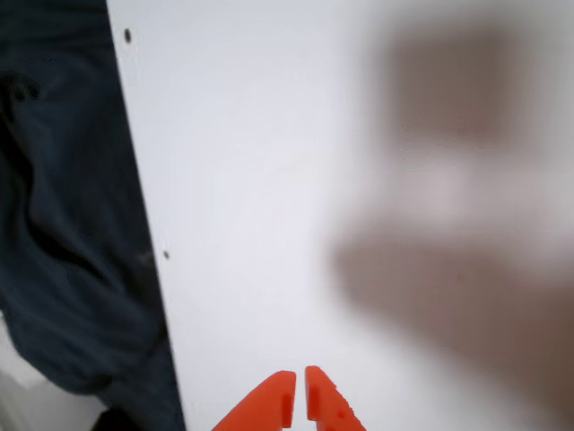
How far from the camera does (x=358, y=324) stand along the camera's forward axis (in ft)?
0.394

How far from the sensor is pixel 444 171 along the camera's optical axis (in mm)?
82

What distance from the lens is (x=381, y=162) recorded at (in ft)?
0.302

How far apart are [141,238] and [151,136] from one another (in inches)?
5.00

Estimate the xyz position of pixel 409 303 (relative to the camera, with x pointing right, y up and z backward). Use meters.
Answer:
(0.041, -0.028, -0.103)

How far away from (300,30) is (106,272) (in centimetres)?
26.6

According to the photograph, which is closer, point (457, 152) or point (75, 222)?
point (457, 152)

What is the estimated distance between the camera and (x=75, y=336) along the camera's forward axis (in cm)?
30.3

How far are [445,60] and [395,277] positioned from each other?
64mm

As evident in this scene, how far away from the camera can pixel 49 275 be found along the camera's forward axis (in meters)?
0.282

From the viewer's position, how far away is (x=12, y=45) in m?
0.214

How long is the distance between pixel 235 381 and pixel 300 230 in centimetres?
13.4

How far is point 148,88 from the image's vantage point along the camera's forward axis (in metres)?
0.153

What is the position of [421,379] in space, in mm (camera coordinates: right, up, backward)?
(49, -57, -111)

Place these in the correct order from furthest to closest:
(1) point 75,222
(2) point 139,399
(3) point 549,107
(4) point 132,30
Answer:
(2) point 139,399 → (1) point 75,222 → (4) point 132,30 → (3) point 549,107

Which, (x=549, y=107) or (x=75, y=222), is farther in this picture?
(x=75, y=222)

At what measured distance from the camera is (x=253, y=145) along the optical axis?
122 mm

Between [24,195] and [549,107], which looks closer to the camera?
[549,107]

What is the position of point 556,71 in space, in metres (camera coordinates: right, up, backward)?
(0.056, 0.031, -0.063)

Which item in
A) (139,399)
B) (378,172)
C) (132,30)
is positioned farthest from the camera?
(139,399)

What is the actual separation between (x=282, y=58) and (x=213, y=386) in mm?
221

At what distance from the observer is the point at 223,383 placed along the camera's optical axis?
0.703 ft

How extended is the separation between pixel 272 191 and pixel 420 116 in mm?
61
